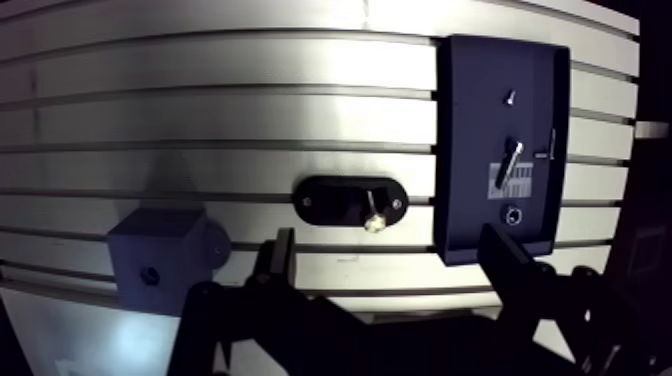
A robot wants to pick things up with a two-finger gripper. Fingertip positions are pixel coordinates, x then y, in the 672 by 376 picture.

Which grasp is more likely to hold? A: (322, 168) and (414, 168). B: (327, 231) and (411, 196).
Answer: B

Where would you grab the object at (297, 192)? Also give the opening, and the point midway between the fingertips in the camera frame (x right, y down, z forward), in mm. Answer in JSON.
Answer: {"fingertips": [[362, 240], [375, 167]], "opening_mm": 68, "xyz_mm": [41, 12, 332]}

